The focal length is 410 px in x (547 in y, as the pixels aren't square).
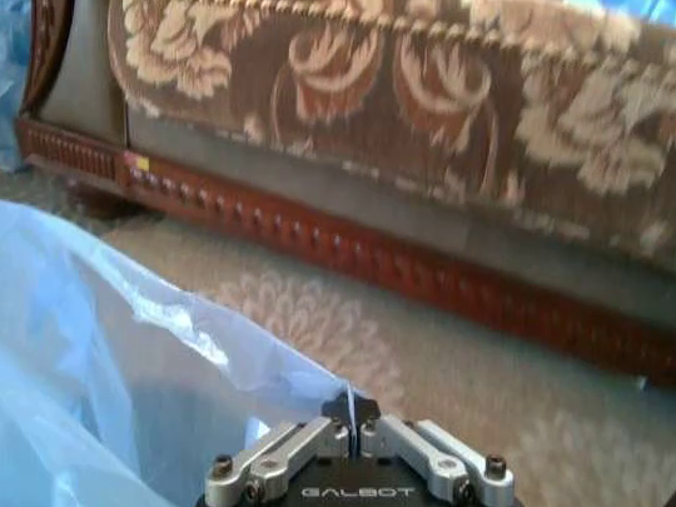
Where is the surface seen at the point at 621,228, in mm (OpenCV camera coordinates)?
(387, -25, 572)

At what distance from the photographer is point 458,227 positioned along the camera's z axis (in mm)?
712

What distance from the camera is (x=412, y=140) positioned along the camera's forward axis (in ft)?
1.955

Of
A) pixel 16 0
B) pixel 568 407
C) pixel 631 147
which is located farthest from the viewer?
pixel 16 0

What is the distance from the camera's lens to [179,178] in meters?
0.806

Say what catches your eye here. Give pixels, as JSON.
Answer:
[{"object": "garbage bag", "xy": [55, 383]}]

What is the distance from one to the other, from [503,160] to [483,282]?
20.7 centimetres

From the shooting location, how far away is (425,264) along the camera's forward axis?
74.5 centimetres

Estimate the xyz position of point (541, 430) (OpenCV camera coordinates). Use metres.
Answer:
(0.357, 0.233, 0.718)

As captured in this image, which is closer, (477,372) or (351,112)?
(351,112)

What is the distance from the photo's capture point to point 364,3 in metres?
0.582

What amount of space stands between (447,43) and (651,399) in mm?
689

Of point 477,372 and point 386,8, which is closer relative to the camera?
point 386,8

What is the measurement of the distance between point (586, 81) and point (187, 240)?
0.782 m

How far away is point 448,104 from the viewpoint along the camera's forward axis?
1.893 feet

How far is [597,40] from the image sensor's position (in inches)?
21.70

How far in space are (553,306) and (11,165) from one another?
1249mm

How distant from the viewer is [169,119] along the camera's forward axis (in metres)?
0.689
